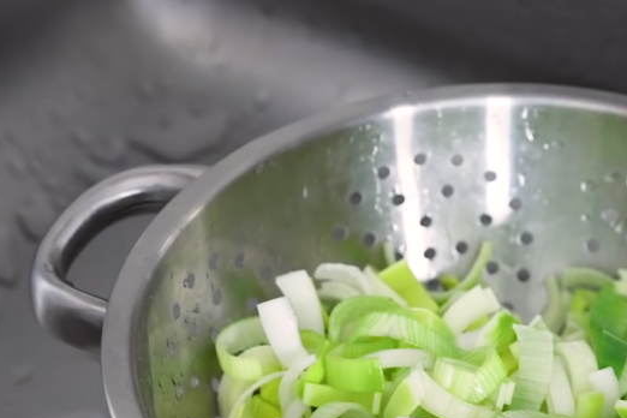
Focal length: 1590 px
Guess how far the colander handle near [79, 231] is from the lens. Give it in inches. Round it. 18 in
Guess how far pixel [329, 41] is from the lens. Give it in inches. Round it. 25 in
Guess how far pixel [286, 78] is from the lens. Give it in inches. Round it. 25 in
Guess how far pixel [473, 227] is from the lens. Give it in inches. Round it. 21 in
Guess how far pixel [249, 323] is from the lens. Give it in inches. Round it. 19 in
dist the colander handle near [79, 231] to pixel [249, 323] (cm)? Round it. 6 cm
